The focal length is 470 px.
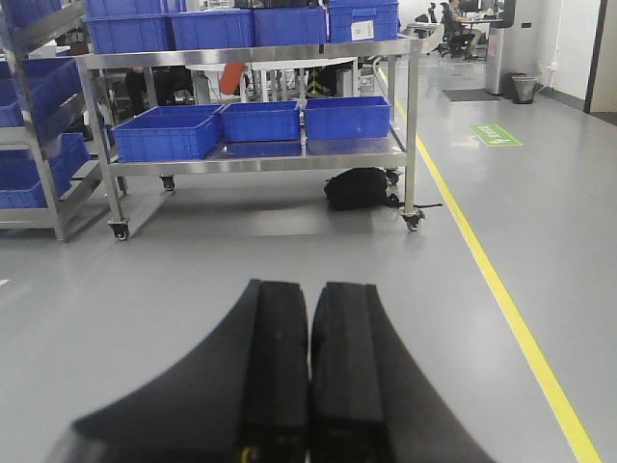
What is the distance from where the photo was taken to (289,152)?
7.332 ft

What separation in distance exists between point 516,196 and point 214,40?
1760mm

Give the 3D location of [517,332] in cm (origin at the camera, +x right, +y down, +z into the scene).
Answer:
(70.1, 39.8, 156.0)

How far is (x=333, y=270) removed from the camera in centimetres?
195.6

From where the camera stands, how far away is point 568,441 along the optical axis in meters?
1.17

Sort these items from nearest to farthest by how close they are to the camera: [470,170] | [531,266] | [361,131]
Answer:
[531,266] → [361,131] → [470,170]

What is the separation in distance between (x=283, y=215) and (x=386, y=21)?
3.417 feet

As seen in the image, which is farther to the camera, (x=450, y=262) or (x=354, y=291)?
(x=450, y=262)

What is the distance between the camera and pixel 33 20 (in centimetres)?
219.6

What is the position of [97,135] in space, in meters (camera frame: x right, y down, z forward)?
(-0.906, -0.330, 2.135)

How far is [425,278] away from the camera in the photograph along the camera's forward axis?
6.149ft

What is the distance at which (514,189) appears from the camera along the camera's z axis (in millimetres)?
2693

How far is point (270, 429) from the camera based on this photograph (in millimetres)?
72

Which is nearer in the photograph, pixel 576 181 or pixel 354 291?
pixel 354 291

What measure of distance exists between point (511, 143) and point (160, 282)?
9.036 ft

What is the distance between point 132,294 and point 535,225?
1833 mm

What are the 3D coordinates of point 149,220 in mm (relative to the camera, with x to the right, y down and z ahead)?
(-798, 58, 2525)

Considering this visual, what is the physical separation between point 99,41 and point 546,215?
2.21 metres

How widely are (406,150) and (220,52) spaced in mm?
909

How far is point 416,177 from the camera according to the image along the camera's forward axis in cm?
295.6

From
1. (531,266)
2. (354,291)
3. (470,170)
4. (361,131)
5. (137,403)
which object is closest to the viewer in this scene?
(137,403)

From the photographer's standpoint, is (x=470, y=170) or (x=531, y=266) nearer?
(x=531, y=266)

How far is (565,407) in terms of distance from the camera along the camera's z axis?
4.163 ft
